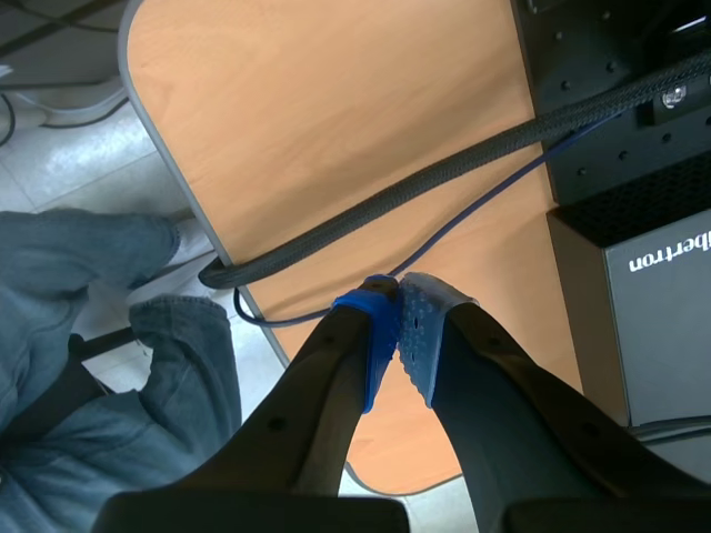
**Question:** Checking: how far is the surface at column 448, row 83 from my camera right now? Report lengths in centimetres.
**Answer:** 28.0 centimetres

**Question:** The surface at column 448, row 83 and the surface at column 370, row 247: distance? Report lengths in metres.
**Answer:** 0.122 metres

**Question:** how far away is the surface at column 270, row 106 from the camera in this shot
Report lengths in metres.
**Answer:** 0.280 metres

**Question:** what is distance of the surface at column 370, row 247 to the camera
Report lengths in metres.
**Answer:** 0.324 metres

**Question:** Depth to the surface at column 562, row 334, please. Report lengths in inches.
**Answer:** 14.4 inches

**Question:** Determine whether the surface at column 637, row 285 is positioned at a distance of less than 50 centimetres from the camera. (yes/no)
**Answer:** yes

